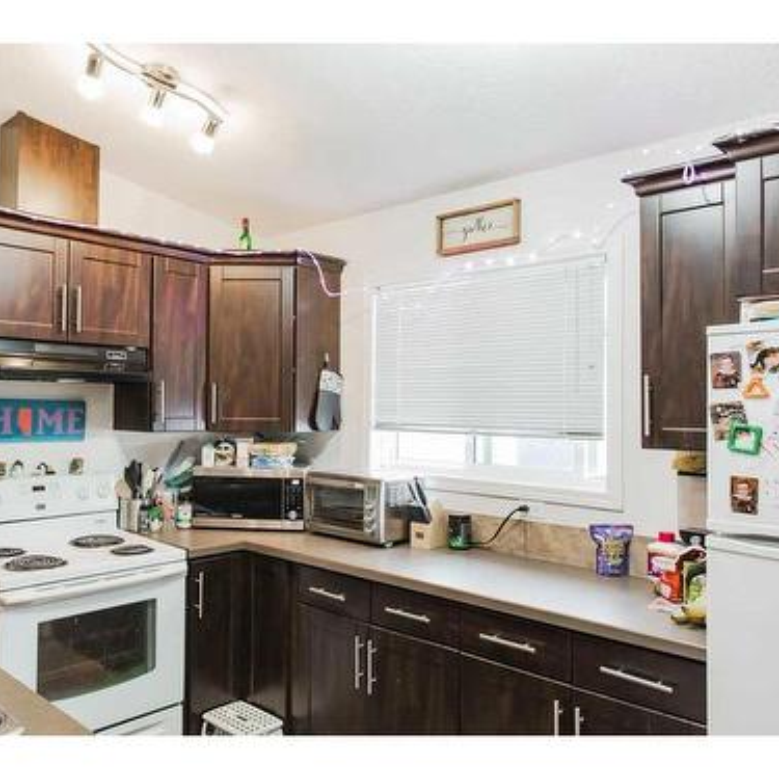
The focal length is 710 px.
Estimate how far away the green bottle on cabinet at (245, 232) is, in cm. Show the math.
Endpoints: (245, 217), (244, 251)
Physical size ≈ 17.4 cm
Size in pixels = √((245 - 244)² + (251 - 217)²) = 34 px
Depth = focal length × physical size / size in pixels = 710 × 17.4 / 34 = 363.4 cm
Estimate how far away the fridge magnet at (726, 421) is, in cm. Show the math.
Endpoints: (724, 402), (724, 440)
Physical size ≈ 9.2 cm
Size in pixels = 440 - 402 = 38 px
Depth = focal length × physical size / size in pixels = 710 × 9.2 / 38 = 171.9 cm
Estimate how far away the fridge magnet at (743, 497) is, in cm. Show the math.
Endpoints: (743, 476), (743, 514)
Physical size ≈ 8.8 cm
Size in pixels = 514 - 476 = 38 px
Depth = focal length × physical size / size in pixels = 710 × 8.8 / 38 = 164.4 cm
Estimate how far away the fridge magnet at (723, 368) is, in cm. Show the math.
Endpoints: (725, 351), (725, 389)
Physical size ≈ 9.2 cm
Size in pixels = 389 - 351 = 38 px
Depth = focal length × physical size / size in pixels = 710 × 9.2 / 38 = 171.9 cm
